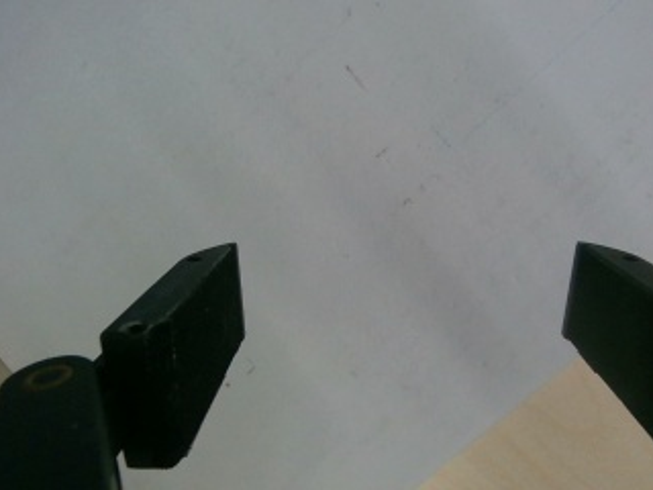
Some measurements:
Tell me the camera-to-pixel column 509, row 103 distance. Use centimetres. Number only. 20.4
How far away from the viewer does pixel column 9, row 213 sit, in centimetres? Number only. 23.9
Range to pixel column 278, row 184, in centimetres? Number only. 22.0
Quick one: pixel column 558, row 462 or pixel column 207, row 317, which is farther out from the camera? pixel column 558, row 462
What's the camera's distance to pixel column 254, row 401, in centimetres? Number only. 22.6
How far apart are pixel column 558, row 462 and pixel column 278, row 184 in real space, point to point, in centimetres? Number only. 20.1
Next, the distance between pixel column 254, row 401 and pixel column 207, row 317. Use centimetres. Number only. 15.3
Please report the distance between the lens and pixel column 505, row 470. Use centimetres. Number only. 22.2
